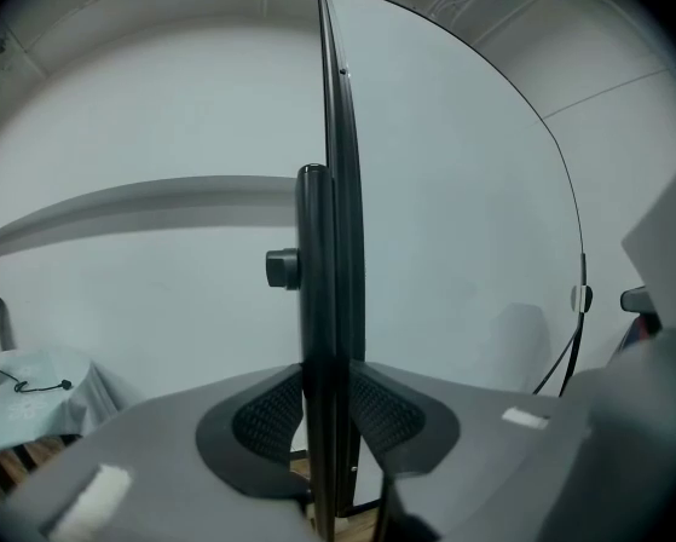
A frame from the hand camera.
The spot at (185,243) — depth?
Approx. 610 mm

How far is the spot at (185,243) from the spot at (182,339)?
Approx. 401 mm

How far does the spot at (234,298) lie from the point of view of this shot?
Approx. 687 mm

